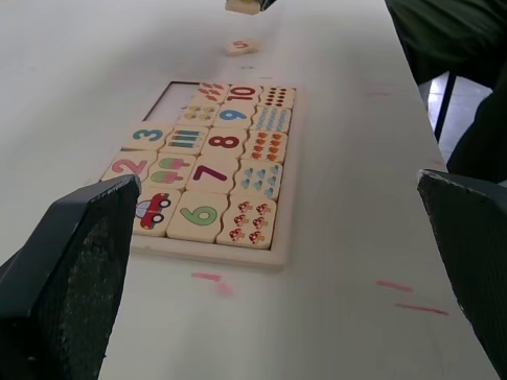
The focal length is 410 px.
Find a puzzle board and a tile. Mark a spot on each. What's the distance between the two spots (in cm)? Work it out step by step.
Puzzle board: at (214, 167), depth ≈ 26.6 cm
Tile: at (156, 204), depth ≈ 23.7 cm
Gap in the image plane ≈ 3.7 cm
Depth gap = 26.6 - 23.7 = 2.9 cm
Total distance = √(gap in the image plane² + depth gap²) = √(3.7² + 2.9²) = 4.7 cm
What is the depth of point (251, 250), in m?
0.210
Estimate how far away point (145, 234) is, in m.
0.219
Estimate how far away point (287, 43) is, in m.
0.454
